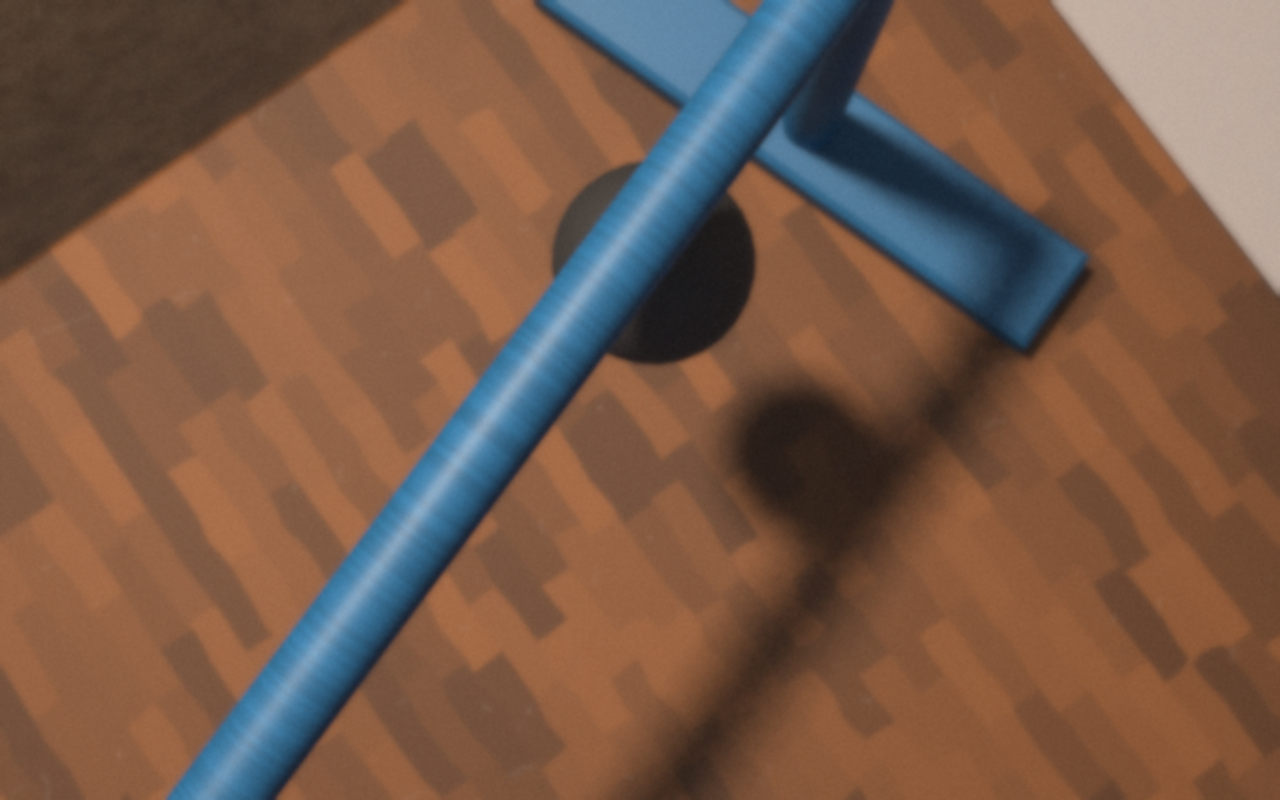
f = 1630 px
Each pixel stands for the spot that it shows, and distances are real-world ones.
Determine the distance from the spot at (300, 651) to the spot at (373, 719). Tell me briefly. About 17.0 cm apart.
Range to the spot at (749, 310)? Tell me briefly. Roughly 43.4 cm.
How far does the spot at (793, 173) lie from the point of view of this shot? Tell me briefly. The camera is 42.6 cm from the spot at (793, 173).
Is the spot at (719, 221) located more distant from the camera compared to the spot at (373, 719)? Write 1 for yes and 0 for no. 0
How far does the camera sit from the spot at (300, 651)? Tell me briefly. 26.0 cm.
